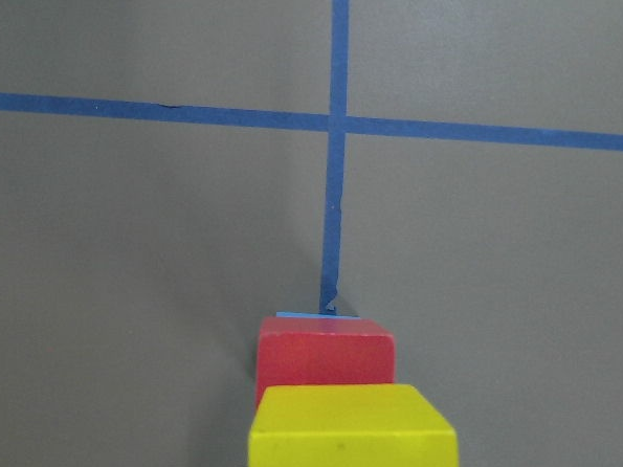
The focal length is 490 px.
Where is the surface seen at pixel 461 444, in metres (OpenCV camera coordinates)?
(0.086, 0.121, 0.279)

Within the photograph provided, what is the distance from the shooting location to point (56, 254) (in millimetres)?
270

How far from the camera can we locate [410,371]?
0.916 feet

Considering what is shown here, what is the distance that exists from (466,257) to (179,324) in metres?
0.169

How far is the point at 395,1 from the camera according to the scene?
0.287m

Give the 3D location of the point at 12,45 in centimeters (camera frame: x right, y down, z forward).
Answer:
(-17.0, -10.7, 27.3)

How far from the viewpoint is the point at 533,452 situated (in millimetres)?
281

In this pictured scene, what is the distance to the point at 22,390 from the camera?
26.6 centimetres

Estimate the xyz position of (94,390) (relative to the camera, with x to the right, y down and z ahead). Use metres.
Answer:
(-0.119, 0.086, 0.268)

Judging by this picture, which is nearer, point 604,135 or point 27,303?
point 27,303

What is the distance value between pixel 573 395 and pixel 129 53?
1.062 feet

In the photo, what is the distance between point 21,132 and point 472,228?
263 mm

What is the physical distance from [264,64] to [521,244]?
0.184 m

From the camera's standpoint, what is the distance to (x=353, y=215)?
0.281 metres

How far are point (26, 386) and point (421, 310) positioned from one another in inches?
8.80

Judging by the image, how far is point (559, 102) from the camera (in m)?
0.290

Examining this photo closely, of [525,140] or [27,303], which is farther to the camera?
[525,140]

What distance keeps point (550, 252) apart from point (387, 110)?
12.7cm

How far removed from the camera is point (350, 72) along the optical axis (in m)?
0.284

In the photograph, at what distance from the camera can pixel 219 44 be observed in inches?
11.01
